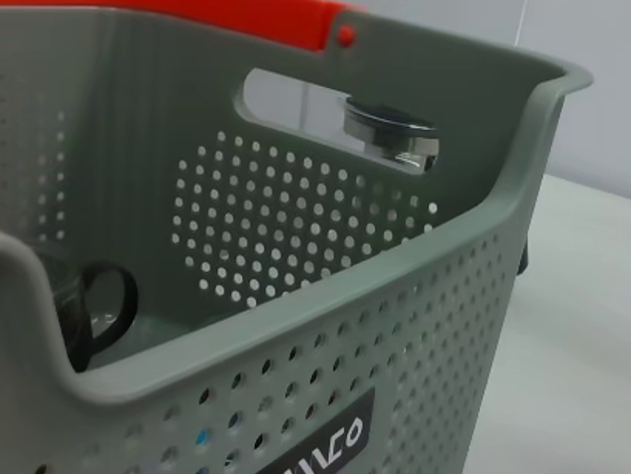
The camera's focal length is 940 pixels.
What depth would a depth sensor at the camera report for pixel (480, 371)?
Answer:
14.2 inches
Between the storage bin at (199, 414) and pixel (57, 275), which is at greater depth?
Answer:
Pixel (57, 275)
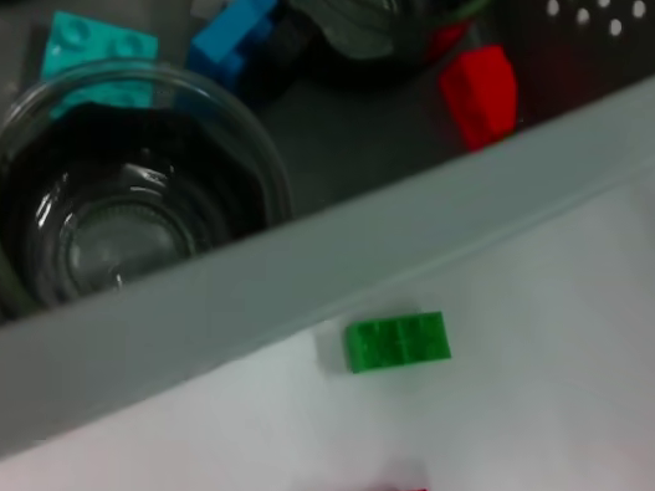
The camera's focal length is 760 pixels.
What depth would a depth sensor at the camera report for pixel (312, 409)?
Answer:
9.2 inches
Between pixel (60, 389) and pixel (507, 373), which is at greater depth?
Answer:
Pixel (507, 373)
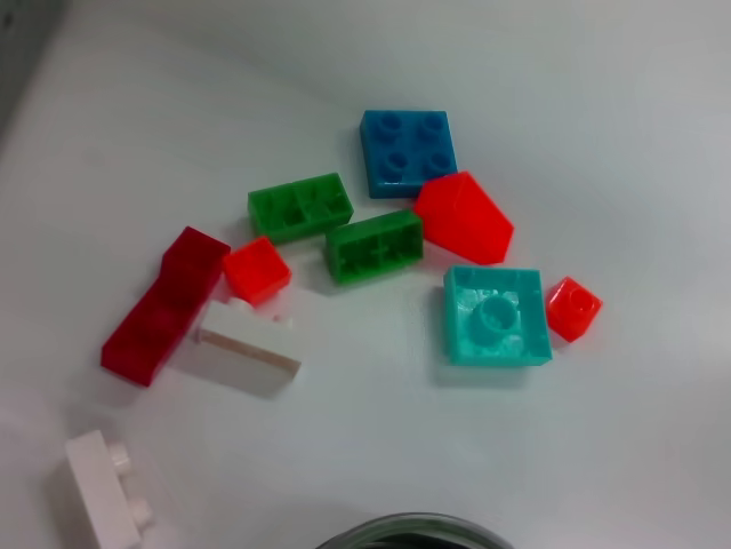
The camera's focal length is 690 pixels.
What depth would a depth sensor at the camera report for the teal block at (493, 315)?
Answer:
9.0 inches
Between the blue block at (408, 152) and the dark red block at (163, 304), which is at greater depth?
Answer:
The blue block
